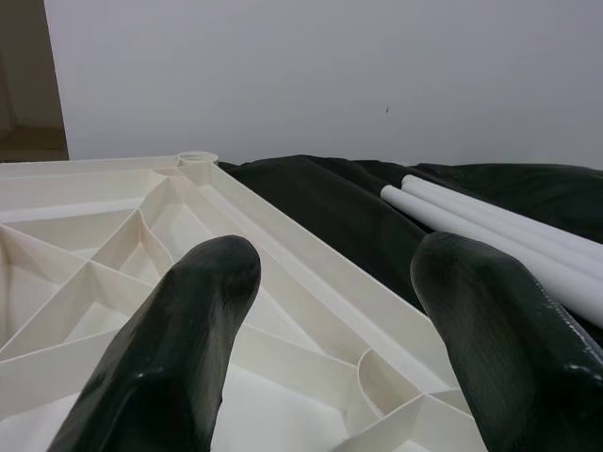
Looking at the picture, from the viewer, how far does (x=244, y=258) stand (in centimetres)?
9.3

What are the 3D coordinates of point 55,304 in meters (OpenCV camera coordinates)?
(-0.145, 0.046, 0.220)

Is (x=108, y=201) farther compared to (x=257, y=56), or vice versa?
(x=257, y=56)

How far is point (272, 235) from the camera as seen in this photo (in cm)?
37.8

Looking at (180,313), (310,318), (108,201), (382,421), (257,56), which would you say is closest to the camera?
(180,313)

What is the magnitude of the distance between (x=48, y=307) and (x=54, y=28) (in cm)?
43.3

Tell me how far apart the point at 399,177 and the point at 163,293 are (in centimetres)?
61.6

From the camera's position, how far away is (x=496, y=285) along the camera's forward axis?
0.228 feet

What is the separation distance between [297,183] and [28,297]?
0.37m

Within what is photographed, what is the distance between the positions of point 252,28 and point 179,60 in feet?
0.39

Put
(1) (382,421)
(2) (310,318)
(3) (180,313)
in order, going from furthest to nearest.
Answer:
(2) (310,318) → (1) (382,421) → (3) (180,313)

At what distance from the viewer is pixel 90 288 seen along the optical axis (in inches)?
9.98

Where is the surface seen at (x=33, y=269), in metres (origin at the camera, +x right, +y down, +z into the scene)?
(-0.193, 0.031, 0.270)

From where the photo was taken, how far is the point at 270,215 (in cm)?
39.0

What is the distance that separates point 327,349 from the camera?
26.0 centimetres

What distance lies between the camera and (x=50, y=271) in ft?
0.87

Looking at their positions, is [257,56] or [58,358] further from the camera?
[257,56]

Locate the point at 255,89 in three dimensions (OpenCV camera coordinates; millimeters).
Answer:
(-80, -218, 615)

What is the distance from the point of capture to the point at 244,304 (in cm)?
9.4

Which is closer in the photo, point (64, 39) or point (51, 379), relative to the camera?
point (51, 379)

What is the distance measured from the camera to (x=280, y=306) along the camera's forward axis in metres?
0.30

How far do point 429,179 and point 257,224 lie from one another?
0.39 meters

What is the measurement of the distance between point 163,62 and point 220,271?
1.822 ft
